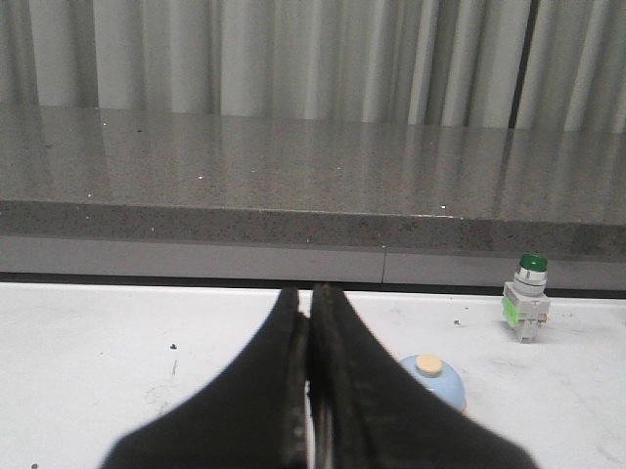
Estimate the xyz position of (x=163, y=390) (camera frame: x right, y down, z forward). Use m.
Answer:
(-0.119, 0.141, 0.384)

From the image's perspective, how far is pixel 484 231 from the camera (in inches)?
20.63

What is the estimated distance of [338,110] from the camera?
1140mm

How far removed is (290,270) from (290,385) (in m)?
0.473

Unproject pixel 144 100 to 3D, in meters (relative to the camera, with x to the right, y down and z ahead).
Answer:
(-0.391, -0.260, 1.112)

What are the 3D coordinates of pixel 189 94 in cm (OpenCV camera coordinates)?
(-28.2, -26.9, 109.0)

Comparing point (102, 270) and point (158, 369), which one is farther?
point (102, 270)

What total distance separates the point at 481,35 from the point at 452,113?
0.180 metres

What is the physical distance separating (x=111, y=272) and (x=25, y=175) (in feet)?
0.559

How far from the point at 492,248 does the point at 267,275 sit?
0.253m

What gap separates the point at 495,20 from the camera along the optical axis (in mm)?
1052

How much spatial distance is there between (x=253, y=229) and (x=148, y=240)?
0.386 feet

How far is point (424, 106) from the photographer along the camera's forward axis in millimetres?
1108

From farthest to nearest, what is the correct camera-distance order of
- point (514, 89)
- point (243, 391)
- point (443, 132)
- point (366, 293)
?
point (514, 89)
point (443, 132)
point (366, 293)
point (243, 391)

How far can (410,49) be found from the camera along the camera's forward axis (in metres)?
1.065

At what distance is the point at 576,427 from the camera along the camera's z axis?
0.366m

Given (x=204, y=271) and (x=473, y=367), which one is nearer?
(x=473, y=367)

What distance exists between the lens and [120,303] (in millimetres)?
502

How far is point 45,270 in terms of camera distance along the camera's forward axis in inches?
21.29

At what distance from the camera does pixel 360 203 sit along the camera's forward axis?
55.0cm

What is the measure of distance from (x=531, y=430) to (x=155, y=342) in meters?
0.322

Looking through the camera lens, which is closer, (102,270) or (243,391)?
(243,391)

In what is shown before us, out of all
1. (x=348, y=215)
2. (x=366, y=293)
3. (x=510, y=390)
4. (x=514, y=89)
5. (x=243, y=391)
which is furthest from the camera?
(x=514, y=89)
